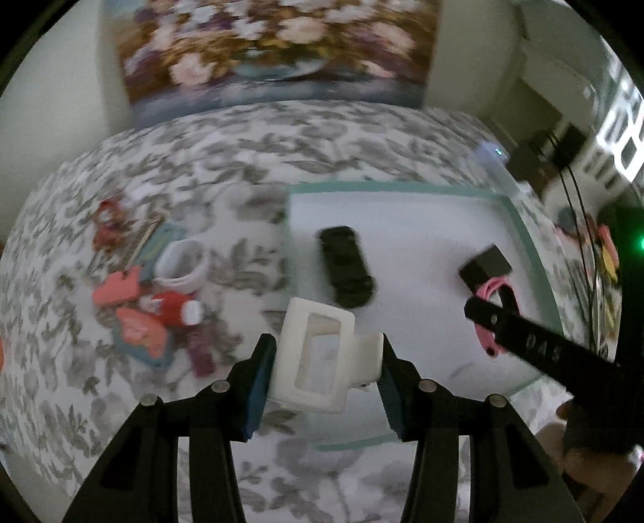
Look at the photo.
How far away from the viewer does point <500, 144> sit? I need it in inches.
15.0

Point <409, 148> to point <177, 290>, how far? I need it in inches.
14.0

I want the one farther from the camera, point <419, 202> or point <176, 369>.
point <419, 202>

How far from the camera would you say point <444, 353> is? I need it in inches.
7.7

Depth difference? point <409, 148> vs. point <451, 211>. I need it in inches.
2.1

